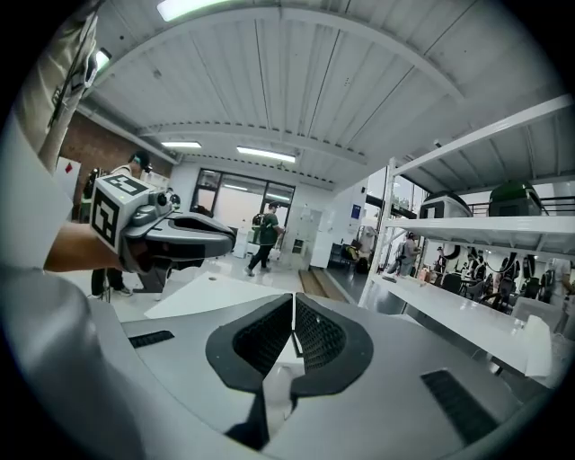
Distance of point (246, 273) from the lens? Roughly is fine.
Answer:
Along the camera's viewing axis, point (246, 273) is 118 in out.
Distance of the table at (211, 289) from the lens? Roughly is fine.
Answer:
Along the camera's viewing axis, the table at (211, 289) is 29 in out.
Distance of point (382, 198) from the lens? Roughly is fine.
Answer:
Along the camera's viewing axis, point (382, 198) is 190 in out.
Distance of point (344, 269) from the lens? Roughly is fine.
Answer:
Along the camera's viewing axis, point (344, 269) is 167 in out.
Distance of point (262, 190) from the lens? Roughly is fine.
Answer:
Along the camera's viewing axis, point (262, 190) is 180 in out.
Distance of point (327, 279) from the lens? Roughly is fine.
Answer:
Along the camera's viewing axis, point (327, 279) is 124 in out.
